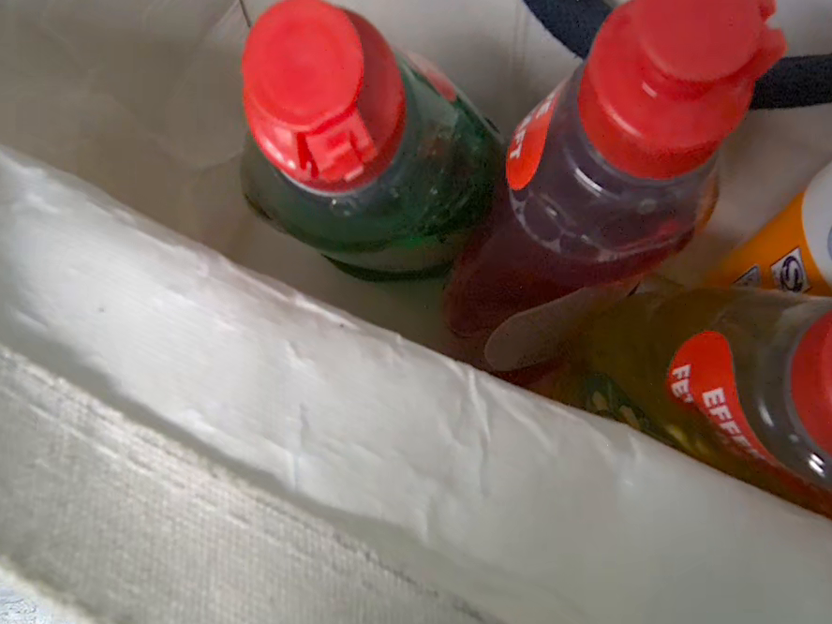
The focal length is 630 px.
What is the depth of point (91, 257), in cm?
11.6
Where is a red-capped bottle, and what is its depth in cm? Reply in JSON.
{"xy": [609, 190], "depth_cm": 14.0}
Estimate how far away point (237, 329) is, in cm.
11.6
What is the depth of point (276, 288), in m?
0.121
